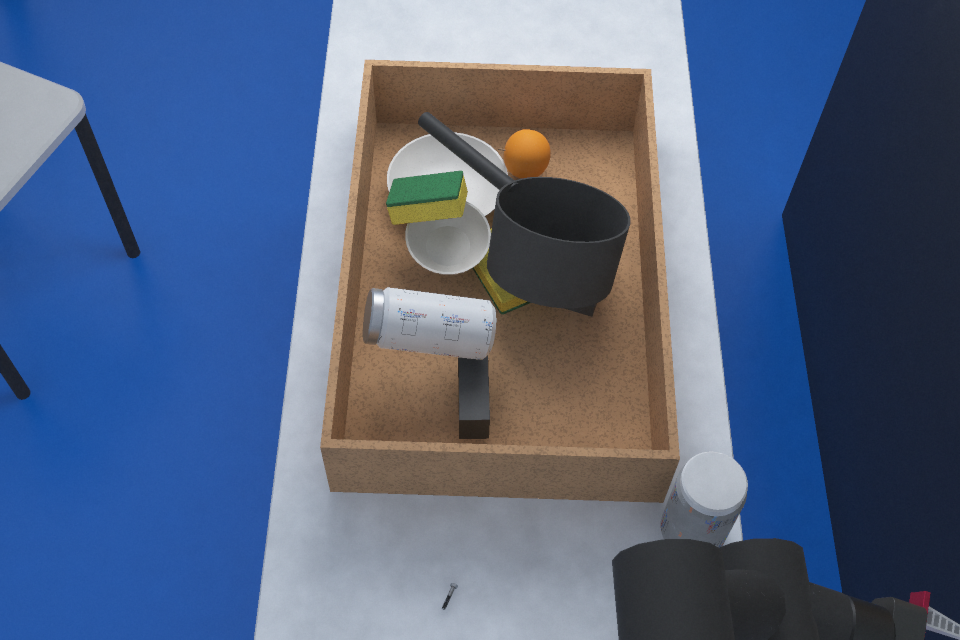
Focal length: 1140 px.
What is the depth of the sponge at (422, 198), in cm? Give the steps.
Actual span: about 10.5 cm
Edge pixels: (386, 203), (467, 193)
Span in pixels = sqrt((467 - 386)^2 + (203 - 193)^2) = 82 px
Distance from the camera = focal length * actual span / span in pixels = 1140 * 10.5 / 82 = 146.0 cm
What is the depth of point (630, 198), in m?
1.609
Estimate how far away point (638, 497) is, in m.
1.352
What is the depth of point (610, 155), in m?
1.652
